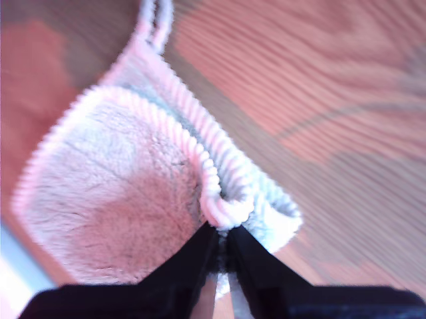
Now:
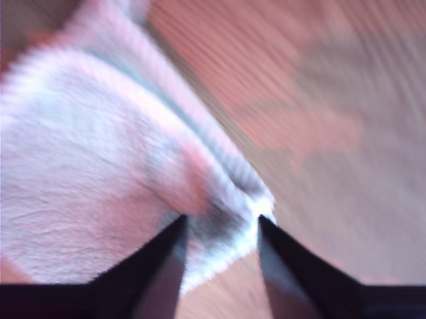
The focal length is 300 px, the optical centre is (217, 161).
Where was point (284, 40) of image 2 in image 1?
[313, 51]
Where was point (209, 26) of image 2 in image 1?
[237, 49]
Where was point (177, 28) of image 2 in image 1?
[207, 55]
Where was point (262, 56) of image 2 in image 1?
[291, 70]
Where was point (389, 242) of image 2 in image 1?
out of view
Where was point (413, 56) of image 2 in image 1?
out of view
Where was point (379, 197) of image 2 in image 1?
out of view
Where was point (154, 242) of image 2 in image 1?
on the gripper
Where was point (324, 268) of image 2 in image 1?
on the gripper
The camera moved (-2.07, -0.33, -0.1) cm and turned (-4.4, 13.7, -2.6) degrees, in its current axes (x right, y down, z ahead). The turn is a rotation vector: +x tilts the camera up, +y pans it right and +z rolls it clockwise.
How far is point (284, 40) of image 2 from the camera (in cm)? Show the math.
Same point in image 1: (313, 51)
Lens distortion: small
Without the rotation = (313, 51) rotated by (4.4, -13.7, 2.6) degrees = (245, 33)
Shift in x = 245 - 284 = -39 px
Pixels from centre = 245 - 217 = 28 px
Depth = (focal length * move right - pixels from centre * move ahead) / shift = (300 * (-2.07) - 28 * (-0.1)) / (-39) = (-621 - (-2.8)) / (-39) = -618.2 / (-39) = 15.9 cm
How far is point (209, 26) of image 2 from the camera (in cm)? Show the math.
Same point in image 1: (237, 49)
Lens distortion: small
Without the rotation = (237, 49) rotated by (4.4, -13.7, 2.6) degrees = (170, 20)
Shift in x = 170 - 209 = -39 px
Pixels from centre = 170 - 217 = -47 px
Depth = (focal length * move right - pixels from centre * move ahead) / shift = (300 * (-2.07) - (-47) * (-0.1)) / (-39) = (-621 - 4.7) / (-39) = -625.7 / (-39) = 16.0 cm
